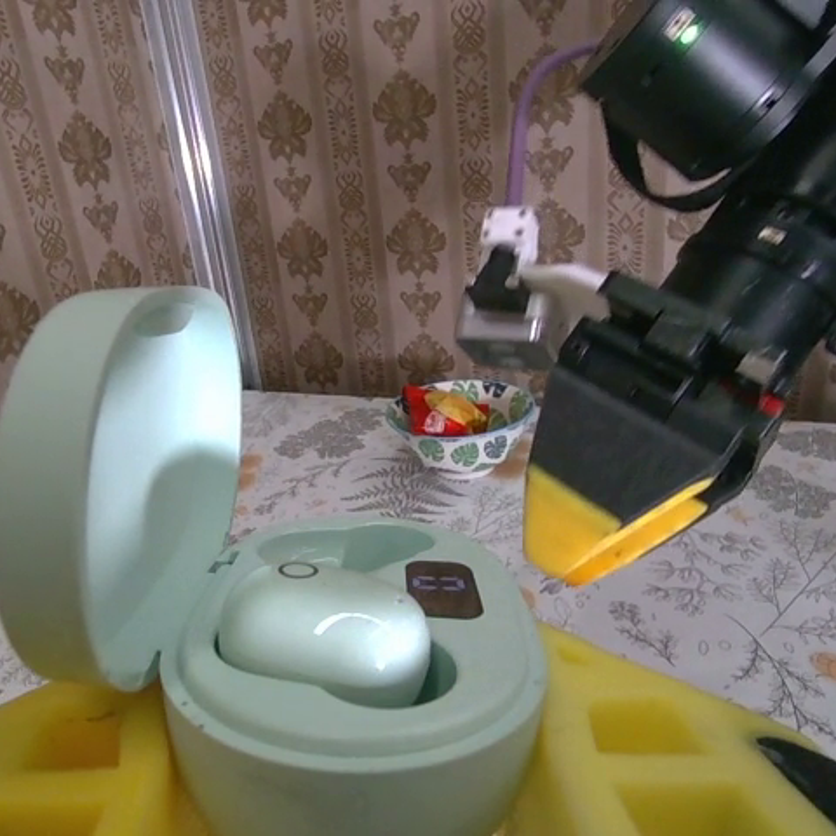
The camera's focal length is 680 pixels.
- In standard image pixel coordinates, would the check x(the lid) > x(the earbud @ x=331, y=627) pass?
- No.
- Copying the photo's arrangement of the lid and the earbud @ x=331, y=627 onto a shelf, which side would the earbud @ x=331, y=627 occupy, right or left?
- Right.
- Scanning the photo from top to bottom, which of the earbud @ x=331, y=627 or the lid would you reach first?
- The lid.
